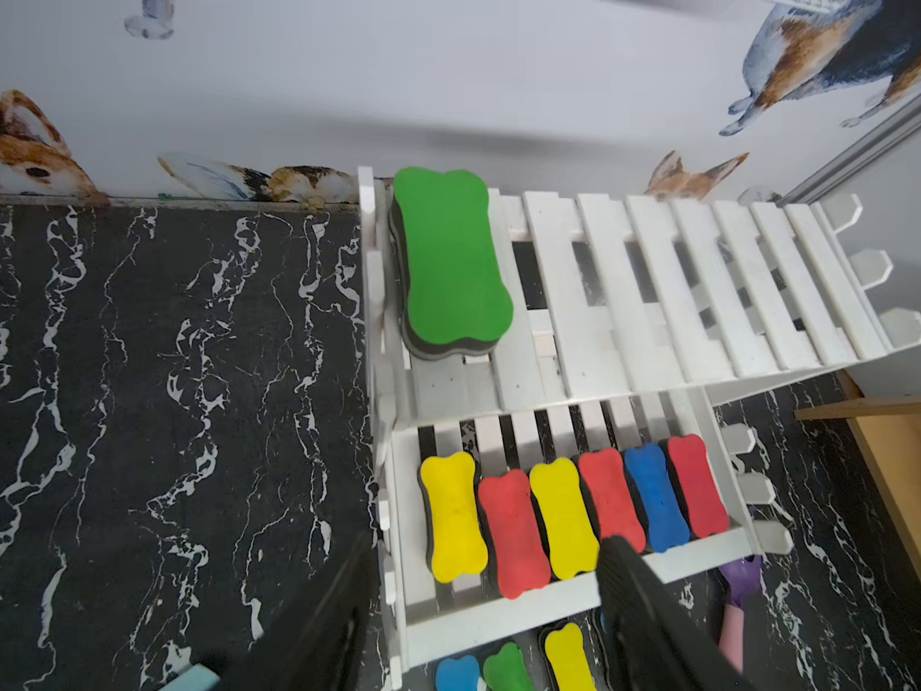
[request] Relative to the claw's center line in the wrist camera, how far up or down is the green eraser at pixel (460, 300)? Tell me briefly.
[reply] 3.7 cm up in the tool frame.
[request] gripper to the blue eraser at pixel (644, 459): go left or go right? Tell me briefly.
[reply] Right!
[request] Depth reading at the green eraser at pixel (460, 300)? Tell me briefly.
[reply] Depth: 13.8 cm.
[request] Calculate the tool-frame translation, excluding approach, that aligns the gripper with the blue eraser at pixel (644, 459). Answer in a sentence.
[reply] It's 12.0 cm right and 12.4 cm down.
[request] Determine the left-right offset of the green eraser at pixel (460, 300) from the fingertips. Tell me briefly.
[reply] Just about 1.0 cm left.
